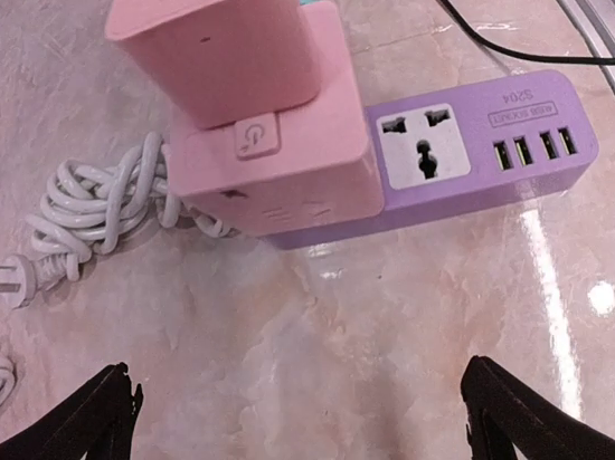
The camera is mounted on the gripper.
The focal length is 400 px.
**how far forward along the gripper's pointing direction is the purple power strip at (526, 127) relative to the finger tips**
0.077 metres

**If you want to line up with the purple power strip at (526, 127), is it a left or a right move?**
Right

